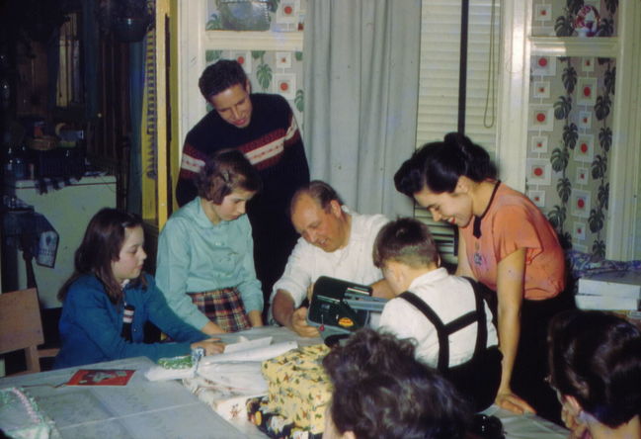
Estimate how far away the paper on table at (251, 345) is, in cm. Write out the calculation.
Edges: (225, 347), (272, 339)
True size: about 14.7 cm
Size in pixels = sqrt((272 - 225)^2 + (347 - 339)^2) = 48 px
Focal length: about 730 px
Distance = focal length * true size / size in pixels = 730 * 14.7 / 48 = 223.6 cm
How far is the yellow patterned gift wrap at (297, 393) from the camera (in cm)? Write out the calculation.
Edges: (314, 344), (315, 433)
True size: about 21.1 cm
Size in pixels = sqrt((315 - 314)^2 + (433 - 344)^2) = 89 px
Distance = focal length * true size / size in pixels = 730 * 21.1 / 89 = 173.1 cm
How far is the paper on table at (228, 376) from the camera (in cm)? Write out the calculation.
Edges: (198, 376), (264, 376)
True size: about 17.7 cm
Size in pixels = 264 - 198 = 66 px
Distance = focal length * true size / size in pixels = 730 * 17.7 / 66 = 195.8 cm
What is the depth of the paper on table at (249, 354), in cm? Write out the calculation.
Edges: (201, 364), (298, 346)
True size: about 28.4 cm
Size in pixels = sqrt((298 - 201)^2 + (364 - 346)^2) = 99 px
Distance = focal length * true size / size in pixels = 730 * 28.4 / 99 = 209.4 cm
